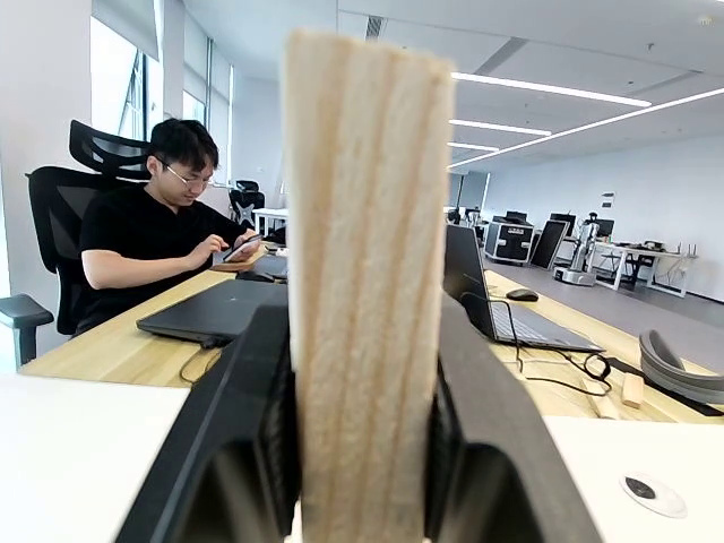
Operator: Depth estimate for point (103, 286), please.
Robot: 946 mm
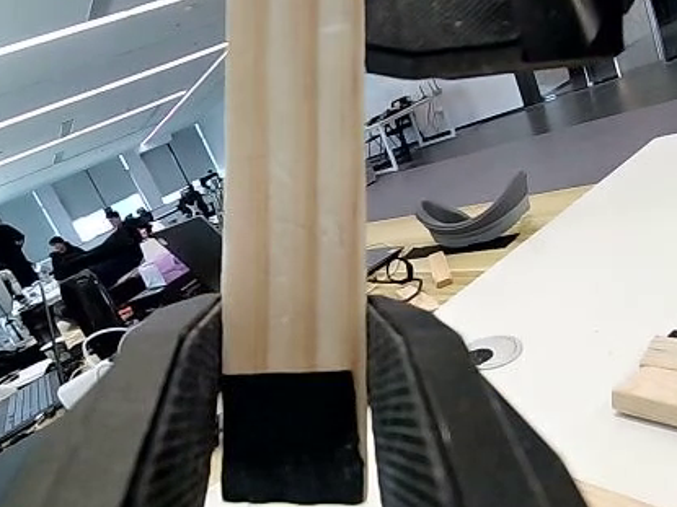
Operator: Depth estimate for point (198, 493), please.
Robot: 70 mm
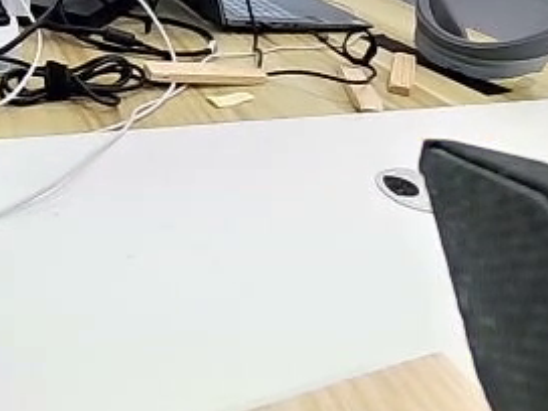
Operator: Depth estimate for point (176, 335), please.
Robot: 305 mm
